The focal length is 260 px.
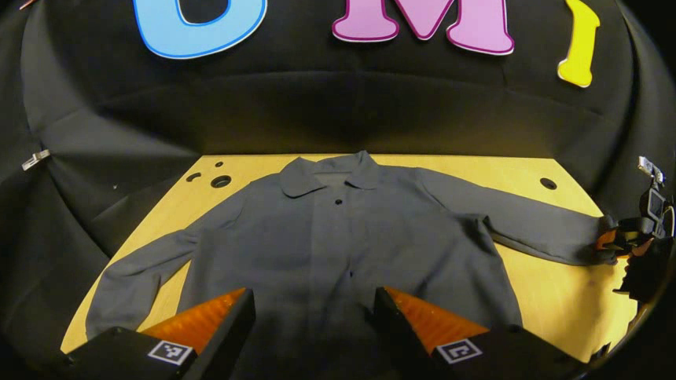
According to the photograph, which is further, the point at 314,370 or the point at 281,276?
the point at 281,276

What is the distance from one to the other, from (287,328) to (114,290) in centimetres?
31.1

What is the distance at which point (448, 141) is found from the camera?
575 mm

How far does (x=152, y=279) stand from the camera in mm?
315

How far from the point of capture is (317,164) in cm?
58.3

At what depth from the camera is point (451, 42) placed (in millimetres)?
352

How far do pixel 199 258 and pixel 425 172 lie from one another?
491 mm

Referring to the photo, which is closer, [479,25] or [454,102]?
[479,25]

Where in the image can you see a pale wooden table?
[550, 301]

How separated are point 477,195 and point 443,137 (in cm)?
18.3

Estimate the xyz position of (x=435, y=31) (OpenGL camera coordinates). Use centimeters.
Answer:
(18.1, 31.2, -33.7)

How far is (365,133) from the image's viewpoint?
22.49 inches

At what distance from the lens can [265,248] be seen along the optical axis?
390 mm

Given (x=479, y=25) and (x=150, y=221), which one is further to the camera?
(x=150, y=221)

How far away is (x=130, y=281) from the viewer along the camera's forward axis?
0.295 meters

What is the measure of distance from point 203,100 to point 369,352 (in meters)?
0.628

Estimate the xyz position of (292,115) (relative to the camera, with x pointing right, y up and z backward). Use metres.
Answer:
(-0.101, 0.190, -0.532)

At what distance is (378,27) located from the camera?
343 millimetres
